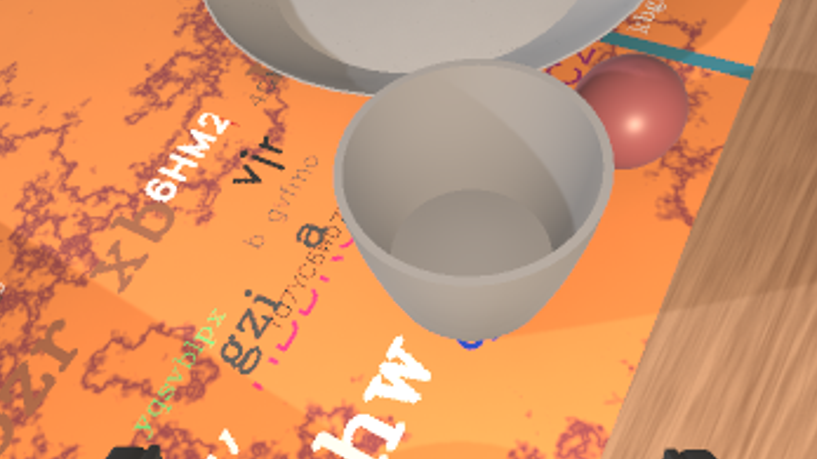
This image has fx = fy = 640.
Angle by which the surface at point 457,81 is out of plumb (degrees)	3
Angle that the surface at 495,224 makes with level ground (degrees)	0
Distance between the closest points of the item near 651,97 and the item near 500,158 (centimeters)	2
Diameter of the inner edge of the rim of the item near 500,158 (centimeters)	7
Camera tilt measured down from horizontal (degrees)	59
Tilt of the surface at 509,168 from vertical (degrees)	10
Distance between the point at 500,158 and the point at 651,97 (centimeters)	5
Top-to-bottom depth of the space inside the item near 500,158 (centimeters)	6
